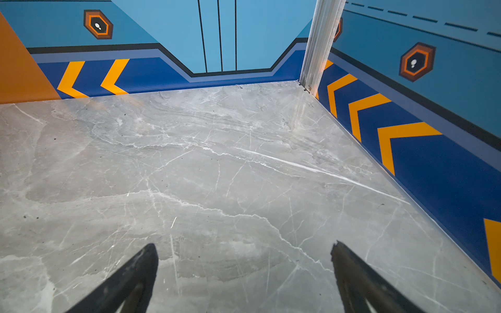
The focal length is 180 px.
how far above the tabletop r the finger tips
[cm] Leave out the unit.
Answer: 8.2
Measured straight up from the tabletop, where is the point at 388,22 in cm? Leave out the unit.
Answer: 13.4
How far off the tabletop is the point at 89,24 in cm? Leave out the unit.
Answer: 11.1
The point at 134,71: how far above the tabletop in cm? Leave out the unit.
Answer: 2.8
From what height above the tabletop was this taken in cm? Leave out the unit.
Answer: 18.4
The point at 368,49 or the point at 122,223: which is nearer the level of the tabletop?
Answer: point at 122,223
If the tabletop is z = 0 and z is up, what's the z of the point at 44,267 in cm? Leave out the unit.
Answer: 0.0
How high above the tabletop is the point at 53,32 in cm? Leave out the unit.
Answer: 10.1
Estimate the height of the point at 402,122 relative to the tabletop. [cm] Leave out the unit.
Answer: 3.1
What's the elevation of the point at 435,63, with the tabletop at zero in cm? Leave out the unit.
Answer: 10.9
